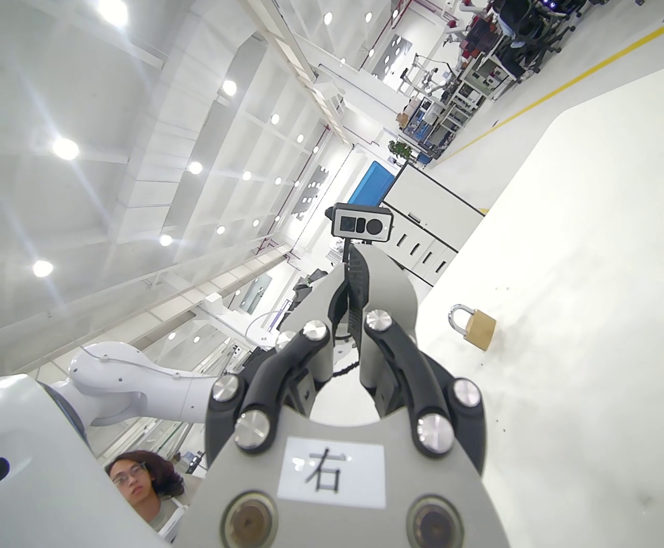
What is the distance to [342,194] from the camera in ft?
20.631

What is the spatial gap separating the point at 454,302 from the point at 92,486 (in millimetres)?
609

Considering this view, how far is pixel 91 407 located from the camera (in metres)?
0.411

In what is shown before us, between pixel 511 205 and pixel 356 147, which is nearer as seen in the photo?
pixel 511 205

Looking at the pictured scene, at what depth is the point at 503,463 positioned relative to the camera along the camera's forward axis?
7.85 inches

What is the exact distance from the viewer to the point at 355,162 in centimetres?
617.9

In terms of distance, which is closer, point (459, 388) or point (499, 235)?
point (459, 388)

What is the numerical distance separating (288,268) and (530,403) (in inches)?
252.94

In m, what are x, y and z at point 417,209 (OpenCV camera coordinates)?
(0.739, -0.412, 2.052)

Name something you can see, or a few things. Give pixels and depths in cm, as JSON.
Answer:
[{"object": "padlock", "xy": [479, 326], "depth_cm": 31.5}]

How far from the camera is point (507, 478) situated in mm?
187

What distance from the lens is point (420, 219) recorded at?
2056 millimetres

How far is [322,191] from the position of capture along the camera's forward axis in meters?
6.386

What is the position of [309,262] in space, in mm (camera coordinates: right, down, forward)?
(-497, 86, 6463)

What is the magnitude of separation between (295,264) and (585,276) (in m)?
6.344

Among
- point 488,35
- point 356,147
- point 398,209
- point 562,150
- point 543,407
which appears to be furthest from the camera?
point 356,147

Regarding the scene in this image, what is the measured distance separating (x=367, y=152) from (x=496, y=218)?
244.06 inches

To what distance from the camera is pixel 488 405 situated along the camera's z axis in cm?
25.4
